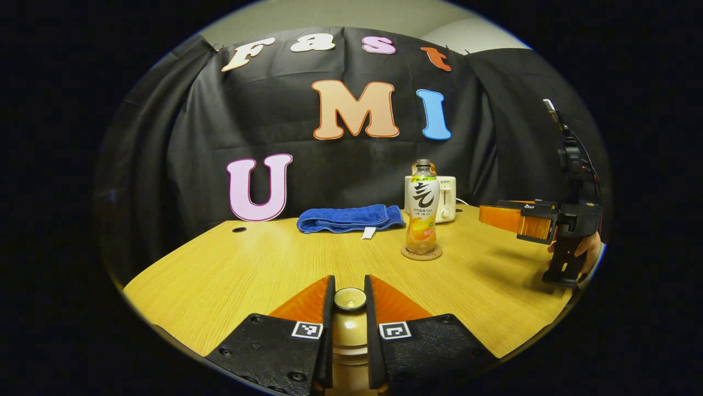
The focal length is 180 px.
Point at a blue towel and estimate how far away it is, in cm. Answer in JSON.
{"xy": [338, 220], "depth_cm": 53.7}
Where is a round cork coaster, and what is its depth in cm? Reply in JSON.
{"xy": [423, 257], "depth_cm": 29.7}
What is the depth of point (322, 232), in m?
0.510
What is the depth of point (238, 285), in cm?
21.1
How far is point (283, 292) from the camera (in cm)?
21.4
